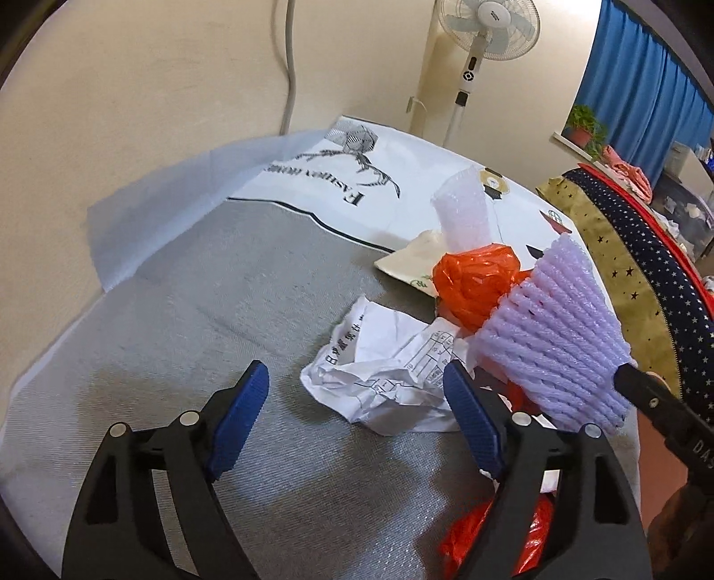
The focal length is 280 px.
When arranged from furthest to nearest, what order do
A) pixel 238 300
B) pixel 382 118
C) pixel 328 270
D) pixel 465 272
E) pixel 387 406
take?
1. pixel 382 118
2. pixel 328 270
3. pixel 238 300
4. pixel 465 272
5. pixel 387 406

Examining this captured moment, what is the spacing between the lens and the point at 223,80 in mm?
162

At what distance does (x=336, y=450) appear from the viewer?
0.376 feet

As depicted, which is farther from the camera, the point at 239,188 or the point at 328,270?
the point at 239,188

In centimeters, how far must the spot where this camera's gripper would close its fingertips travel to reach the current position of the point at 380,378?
2.2

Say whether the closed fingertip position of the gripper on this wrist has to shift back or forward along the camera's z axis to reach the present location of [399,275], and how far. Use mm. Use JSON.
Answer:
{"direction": "forward", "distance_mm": 59}

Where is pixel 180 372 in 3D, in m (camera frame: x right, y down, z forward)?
(-0.095, 0.043, 0.121)

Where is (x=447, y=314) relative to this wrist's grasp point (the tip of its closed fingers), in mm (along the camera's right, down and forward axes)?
(52, -21, 22)

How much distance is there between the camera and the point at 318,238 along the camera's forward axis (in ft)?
0.70

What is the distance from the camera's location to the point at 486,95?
1.00 meters

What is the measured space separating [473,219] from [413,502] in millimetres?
168

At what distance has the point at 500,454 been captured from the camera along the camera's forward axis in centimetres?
6.0

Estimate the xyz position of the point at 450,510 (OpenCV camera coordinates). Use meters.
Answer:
(0.047, 0.110, 0.100)

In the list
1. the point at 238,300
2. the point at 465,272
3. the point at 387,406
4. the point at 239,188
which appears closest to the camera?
the point at 387,406

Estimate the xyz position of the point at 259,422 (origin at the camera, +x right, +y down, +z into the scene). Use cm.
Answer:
(-4.7, 6.3, 11.6)

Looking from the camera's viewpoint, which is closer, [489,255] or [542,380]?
[542,380]

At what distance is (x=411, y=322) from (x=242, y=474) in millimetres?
118

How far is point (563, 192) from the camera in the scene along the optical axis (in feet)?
2.51

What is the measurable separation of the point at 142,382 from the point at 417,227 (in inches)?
10.07

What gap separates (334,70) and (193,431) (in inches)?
17.93

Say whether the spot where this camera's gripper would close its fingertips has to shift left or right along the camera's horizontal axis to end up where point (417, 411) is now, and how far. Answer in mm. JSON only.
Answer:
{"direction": "right", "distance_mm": 27}

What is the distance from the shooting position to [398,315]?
14.9 cm

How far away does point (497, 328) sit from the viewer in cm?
12.0

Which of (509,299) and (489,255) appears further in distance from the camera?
(489,255)

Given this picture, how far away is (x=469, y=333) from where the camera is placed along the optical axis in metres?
0.14

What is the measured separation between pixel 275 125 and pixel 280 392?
11.42 inches

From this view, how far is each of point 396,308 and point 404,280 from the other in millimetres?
19
